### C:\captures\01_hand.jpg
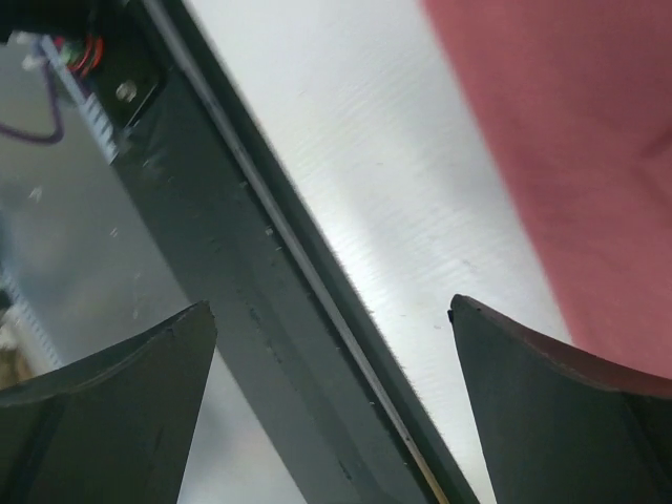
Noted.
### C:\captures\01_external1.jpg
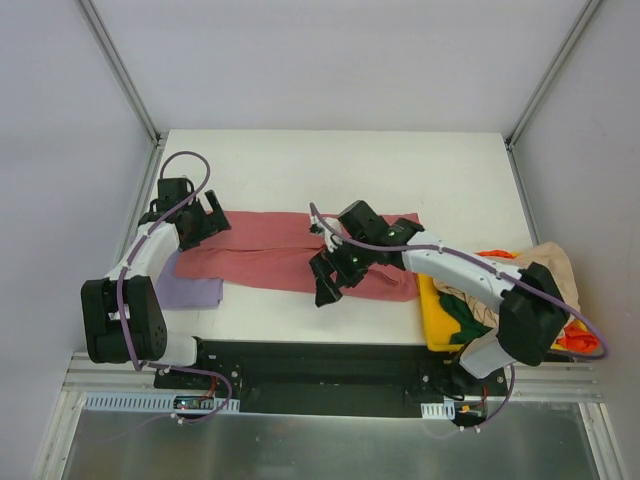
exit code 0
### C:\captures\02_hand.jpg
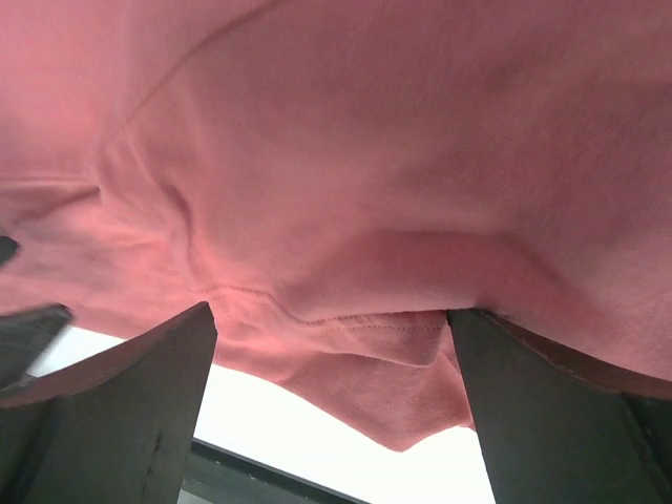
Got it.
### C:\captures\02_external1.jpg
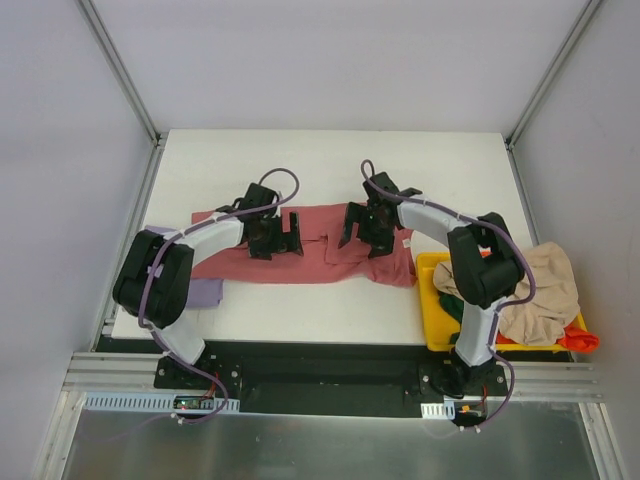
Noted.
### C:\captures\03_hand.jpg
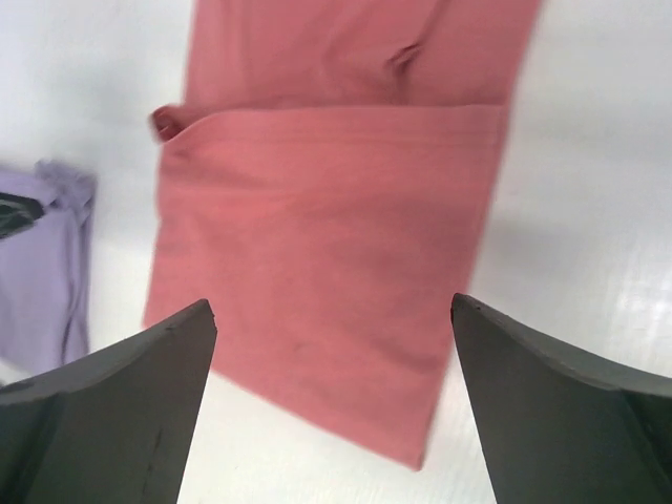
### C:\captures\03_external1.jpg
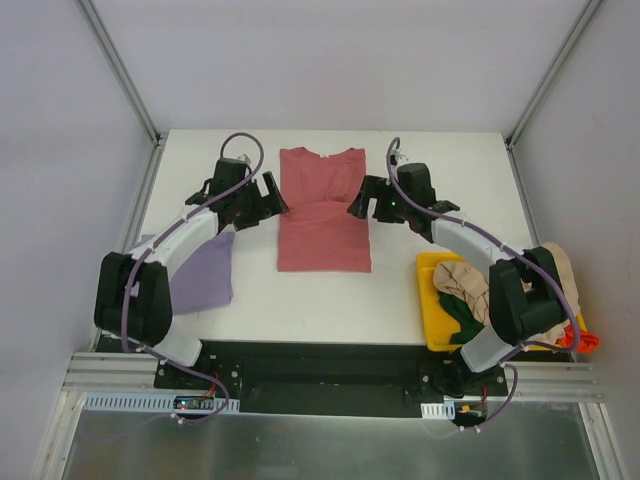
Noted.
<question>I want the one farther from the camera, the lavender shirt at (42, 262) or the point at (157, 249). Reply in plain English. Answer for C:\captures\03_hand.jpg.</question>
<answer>The lavender shirt at (42, 262) is the more distant one.</answer>
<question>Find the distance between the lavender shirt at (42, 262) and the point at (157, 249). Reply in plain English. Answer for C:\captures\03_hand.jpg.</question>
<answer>It's about 6.5in.</answer>
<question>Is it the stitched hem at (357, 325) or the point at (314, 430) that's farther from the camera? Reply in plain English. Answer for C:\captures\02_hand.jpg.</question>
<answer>Farther: the point at (314, 430)</answer>
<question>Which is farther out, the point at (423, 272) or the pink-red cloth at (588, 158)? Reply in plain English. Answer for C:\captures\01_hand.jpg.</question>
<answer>The point at (423, 272) is more distant.</answer>
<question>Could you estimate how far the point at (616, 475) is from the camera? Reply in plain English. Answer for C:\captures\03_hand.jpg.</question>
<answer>The point at (616, 475) sits about 2.5in away.</answer>
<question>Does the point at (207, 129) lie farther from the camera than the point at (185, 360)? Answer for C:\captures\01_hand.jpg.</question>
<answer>yes</answer>
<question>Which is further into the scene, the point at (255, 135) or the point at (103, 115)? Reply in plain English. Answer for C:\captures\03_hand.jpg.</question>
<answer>Probably the point at (103, 115).</answer>
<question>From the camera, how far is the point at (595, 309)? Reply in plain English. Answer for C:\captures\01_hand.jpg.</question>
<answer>Somewhere near 8.2in.</answer>
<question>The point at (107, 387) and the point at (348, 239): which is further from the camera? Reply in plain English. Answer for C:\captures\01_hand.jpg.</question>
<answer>The point at (348, 239) is the more distant one.</answer>
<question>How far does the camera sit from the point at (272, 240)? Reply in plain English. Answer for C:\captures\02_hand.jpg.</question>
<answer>Roughly 6.8in.</answer>
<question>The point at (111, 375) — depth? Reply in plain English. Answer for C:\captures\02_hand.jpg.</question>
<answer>Somewhere near 3.3in.</answer>
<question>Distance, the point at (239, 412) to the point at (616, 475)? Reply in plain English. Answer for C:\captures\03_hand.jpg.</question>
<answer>Around 12.4in.</answer>
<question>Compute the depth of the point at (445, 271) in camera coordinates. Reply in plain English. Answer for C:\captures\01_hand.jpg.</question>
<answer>I'd say 9.8in.</answer>
